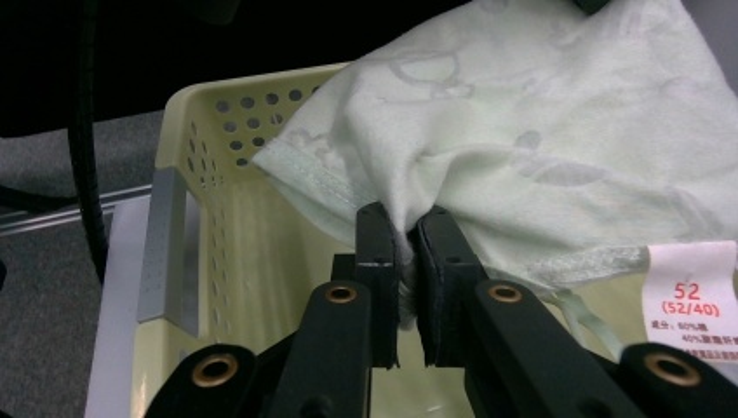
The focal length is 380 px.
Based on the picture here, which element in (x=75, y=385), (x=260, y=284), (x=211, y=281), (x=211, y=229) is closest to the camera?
(x=211, y=281)

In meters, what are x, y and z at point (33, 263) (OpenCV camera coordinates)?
(-0.906, 0.150, 1.017)

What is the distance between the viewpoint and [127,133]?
1340mm

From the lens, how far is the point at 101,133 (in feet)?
4.407

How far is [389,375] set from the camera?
20.0 cm

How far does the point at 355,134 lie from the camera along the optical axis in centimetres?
10.3

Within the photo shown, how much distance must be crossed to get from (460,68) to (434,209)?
4.6 centimetres

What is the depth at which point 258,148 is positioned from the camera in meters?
0.262

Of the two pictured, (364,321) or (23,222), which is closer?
(364,321)

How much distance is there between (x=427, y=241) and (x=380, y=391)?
0.140 m

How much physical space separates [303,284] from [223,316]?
0.051 metres

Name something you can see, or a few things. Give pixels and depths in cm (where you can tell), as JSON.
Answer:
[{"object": "fabric", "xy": [538, 129], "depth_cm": 10.5}, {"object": "white label", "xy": [691, 305]}, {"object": "basket", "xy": [227, 262], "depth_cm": 22.6}]

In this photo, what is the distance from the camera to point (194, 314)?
16.4cm

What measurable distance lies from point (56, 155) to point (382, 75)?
1570mm

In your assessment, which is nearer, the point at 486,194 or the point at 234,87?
the point at 486,194

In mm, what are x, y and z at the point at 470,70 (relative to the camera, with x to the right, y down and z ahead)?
(31, -42, 114)

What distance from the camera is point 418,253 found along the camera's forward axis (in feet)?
0.297

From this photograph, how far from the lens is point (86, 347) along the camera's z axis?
878mm
